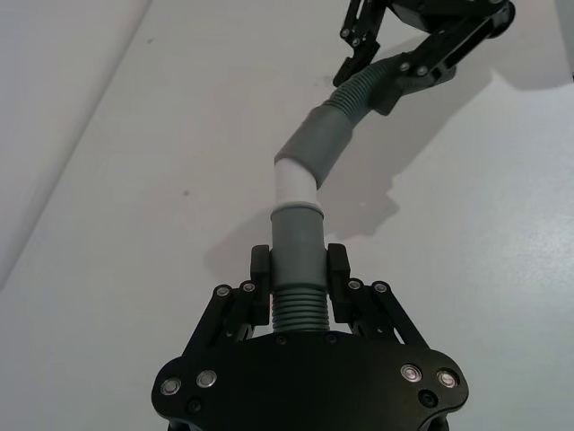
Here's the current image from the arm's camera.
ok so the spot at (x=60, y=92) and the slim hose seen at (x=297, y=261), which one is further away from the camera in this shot the spot at (x=60, y=92)
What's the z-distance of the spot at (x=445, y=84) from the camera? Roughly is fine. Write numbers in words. thirty-two centimetres
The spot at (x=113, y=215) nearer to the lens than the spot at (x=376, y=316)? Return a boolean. false
